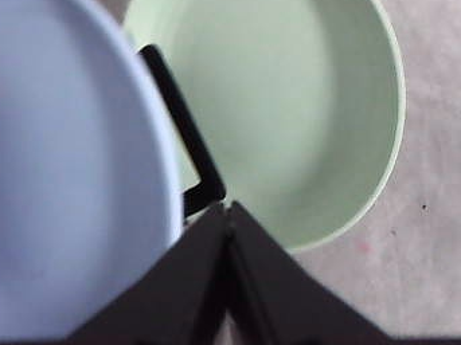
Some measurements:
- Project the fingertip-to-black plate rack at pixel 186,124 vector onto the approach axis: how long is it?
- The along-axis distance from the fingertips to the black plate rack works out to 24.6 cm.
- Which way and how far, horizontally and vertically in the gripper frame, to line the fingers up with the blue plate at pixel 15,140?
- To center the blue plate at pixel 15,140 on the tool axis, the gripper moves 10.4 cm to the left and 5.3 cm down.
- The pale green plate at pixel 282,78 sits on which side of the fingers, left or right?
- Measured against the claw, the pale green plate at pixel 282,78 lies right.
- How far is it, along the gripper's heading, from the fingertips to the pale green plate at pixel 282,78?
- Moving straight along its axis, the tool tip reaches the level of the pale green plate at pixel 282,78 after 24.9 cm.
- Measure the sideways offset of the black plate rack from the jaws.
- The left/right displacement of the black plate rack relative to the tool tip is 2.5 cm to the left.
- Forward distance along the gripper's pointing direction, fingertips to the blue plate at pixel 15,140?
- In the pointing direction, the distance still to close between the jaws and the blue plate at pixel 15,140 is 16.9 cm.
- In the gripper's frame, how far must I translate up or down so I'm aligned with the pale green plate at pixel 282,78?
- The gripper's vertical error to the pale green plate at pixel 282,78, expressed in its own frame, is 4.8 cm down.
